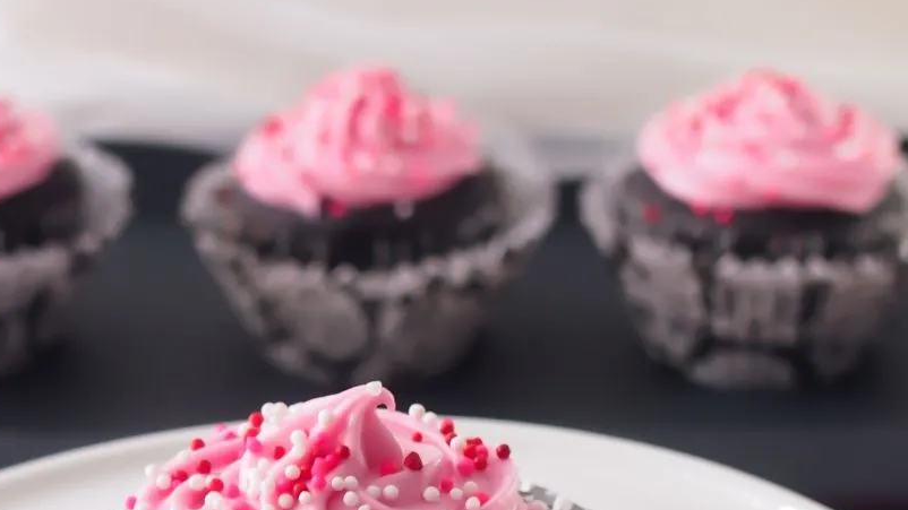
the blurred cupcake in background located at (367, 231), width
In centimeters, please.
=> The blurred cupcake in background located at (367, 231): about 7.9 cm.
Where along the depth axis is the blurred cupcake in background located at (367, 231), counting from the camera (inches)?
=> 19.4 in.
